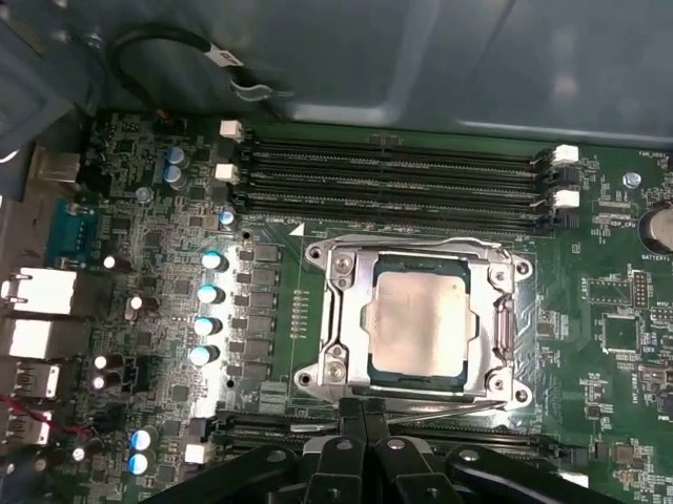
Camera distance of the closed cpu cover seen at [496, 316]? A rough figure will do. Answer in a sentence. The distance from the camera to the closed cpu cover seen at [496, 316] comes out to 179 mm.
pixel [502, 476] further from lens than pixel [554, 460]
True or false? false
Is pixel [370, 324] less than 70 mm from the camera? True or false? false
